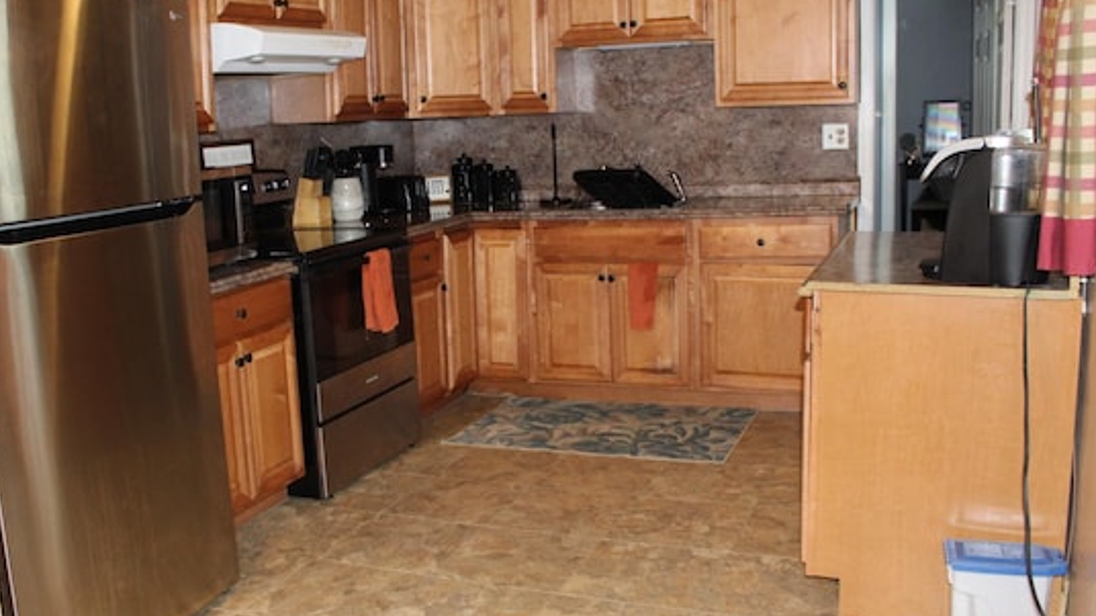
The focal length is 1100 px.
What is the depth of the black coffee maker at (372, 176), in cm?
489.3
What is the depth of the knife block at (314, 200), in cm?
445.3
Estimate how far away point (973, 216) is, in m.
2.56
